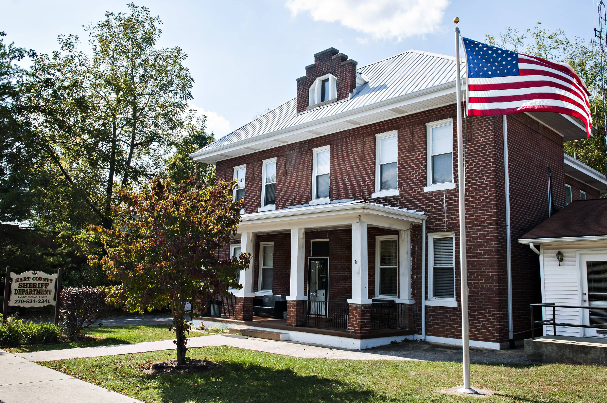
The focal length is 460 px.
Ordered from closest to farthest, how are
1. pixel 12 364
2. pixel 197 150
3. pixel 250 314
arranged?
pixel 12 364 → pixel 250 314 → pixel 197 150

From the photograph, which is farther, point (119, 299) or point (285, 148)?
point (285, 148)

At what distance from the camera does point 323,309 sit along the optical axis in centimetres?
1528

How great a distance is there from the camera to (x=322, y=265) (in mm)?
15812

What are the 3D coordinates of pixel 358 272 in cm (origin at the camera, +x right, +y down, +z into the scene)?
(138, 179, 1154)

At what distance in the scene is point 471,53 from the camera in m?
7.95

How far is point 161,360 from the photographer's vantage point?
939 cm

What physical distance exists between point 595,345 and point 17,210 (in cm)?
2145

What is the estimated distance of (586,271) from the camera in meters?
11.5

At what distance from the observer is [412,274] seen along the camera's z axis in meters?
12.9

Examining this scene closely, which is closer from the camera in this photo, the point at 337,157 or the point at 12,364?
the point at 12,364

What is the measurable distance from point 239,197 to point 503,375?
1302 centimetres

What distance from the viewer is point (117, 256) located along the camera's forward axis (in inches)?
334

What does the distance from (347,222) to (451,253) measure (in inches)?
119

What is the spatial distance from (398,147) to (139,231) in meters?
8.07

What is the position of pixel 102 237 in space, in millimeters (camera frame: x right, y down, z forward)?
(-3827, 695, 8742)

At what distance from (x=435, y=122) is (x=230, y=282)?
7.56 metres

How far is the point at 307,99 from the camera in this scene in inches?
693

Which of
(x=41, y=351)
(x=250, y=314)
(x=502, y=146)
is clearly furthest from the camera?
(x=250, y=314)

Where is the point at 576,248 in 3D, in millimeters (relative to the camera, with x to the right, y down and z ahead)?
(6866, 1180, 11523)

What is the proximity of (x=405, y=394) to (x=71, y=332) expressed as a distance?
362 inches

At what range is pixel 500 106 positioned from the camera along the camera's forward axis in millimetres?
7918
